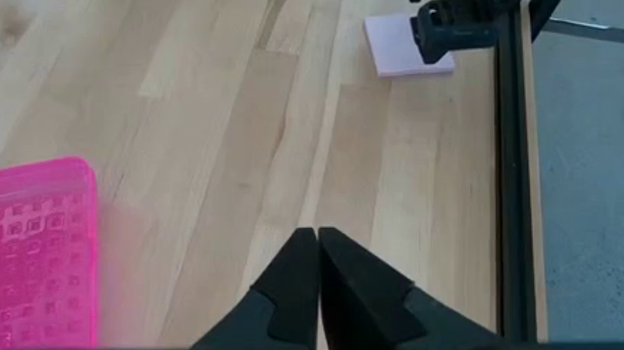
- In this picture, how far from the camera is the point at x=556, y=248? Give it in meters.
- It's roughly 1.349 meters from the lens.
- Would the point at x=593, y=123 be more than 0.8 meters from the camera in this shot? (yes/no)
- Yes
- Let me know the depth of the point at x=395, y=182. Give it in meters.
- It's roughly 0.404 meters from the lens.
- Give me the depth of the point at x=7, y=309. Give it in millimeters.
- Close to 321 millimeters.
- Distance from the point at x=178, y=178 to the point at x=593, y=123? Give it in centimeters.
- About 157.2 centimeters apart.
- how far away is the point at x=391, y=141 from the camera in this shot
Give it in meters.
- Approximately 0.423 meters.
